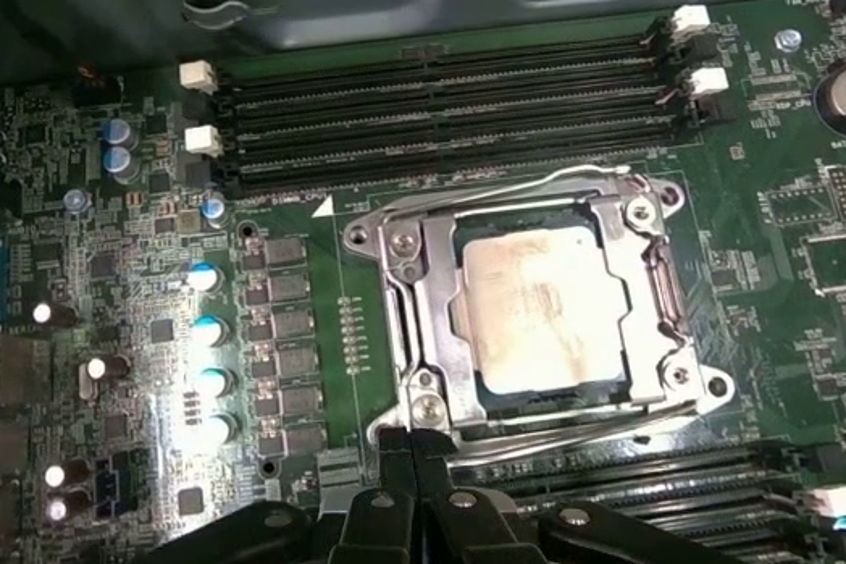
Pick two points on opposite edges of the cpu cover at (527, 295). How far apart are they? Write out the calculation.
Real size ≈ 7.4 cm
Edges: (508, 186), (555, 447)
Size in the image = √((555 - 508)² + (447 - 186)²) = 265 px
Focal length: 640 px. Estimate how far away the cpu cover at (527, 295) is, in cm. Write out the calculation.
Distance from the camera = focal length × real size / size in the image = 640 × 7.4 / 265 = 17.9 cm
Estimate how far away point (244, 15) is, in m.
0.186
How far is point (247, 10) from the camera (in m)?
0.186
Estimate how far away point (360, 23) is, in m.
0.201
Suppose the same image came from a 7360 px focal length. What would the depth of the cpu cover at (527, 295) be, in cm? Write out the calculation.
Distance from the camera = focal length × real size / size in the image = 7360 × 7.4 / 265 = 205.5 cm
